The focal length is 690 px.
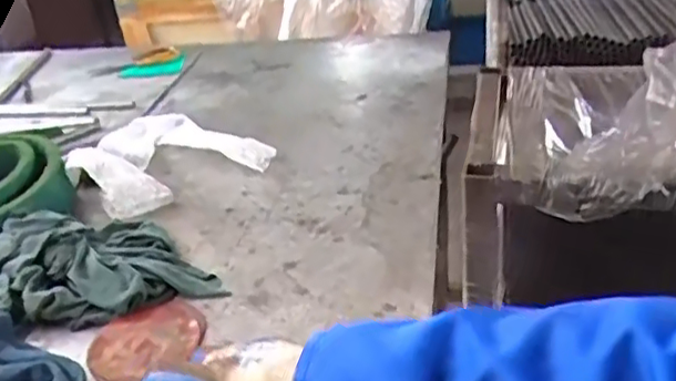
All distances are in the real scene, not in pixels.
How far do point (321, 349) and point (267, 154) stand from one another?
62.7 cm

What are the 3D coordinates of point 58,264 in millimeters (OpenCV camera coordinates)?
(-317, 83, 783)

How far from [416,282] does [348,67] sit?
0.80 metres

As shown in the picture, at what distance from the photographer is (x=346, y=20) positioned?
176.2 centimetres

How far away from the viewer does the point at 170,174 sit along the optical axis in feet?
3.43

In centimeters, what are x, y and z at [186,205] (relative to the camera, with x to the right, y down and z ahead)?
(-21.4, 2.1, 97.6)

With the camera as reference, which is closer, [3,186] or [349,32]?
[3,186]

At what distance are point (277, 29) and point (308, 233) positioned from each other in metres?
1.05

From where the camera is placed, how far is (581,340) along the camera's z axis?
0.40 metres

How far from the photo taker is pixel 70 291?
0.77 meters

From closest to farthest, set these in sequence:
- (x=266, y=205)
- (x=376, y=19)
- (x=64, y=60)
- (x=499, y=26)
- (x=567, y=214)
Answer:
(x=567, y=214) < (x=266, y=205) < (x=499, y=26) < (x=64, y=60) < (x=376, y=19)

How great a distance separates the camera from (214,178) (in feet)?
3.40

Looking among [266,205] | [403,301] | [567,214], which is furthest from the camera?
[266,205]

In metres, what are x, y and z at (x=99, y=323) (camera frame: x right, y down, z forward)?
(-0.262, 0.146, 0.758)

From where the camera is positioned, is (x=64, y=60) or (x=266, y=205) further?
(x=64, y=60)

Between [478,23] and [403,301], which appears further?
[478,23]

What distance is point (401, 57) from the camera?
1.34 metres

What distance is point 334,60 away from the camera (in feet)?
4.82

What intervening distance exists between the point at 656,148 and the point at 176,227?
1.964ft

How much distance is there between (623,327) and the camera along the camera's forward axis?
38.6 cm

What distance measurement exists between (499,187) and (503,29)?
0.80 metres

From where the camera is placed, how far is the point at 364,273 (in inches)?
31.13

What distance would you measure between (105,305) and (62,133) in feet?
1.77
